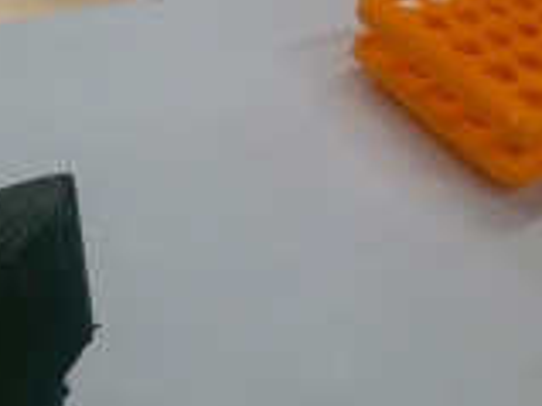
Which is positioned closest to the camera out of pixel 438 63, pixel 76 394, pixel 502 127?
pixel 76 394

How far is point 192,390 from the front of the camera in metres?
0.246

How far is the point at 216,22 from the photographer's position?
16.46 inches

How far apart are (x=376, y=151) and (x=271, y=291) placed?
10.3 centimetres

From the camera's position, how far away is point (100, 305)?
0.268 meters

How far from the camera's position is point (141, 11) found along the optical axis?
0.416 metres

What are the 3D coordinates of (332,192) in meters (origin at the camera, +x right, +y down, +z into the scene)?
(0.028, -0.005, 0.326)

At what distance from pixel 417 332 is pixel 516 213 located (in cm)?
9.2

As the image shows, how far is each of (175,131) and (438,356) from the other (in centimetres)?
15.7

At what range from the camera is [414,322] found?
0.277 m

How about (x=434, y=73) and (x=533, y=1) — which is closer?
(x=434, y=73)

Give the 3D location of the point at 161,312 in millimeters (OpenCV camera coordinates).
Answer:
(-37, 38, 269)

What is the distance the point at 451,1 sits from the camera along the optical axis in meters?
0.371

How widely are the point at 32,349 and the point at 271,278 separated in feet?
0.684

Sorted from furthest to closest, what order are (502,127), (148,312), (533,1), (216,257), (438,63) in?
(533,1), (438,63), (502,127), (216,257), (148,312)

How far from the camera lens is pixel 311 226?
1.011ft

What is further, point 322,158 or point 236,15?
point 236,15

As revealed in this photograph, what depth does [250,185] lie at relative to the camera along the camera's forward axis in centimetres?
32.3

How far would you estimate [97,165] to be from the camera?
1.055 ft

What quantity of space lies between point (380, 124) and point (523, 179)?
0.079m

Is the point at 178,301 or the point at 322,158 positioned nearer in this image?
the point at 178,301

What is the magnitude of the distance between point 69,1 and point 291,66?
0.149m

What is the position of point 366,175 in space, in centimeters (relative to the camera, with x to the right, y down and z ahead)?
(4.4, -1.3, 33.7)
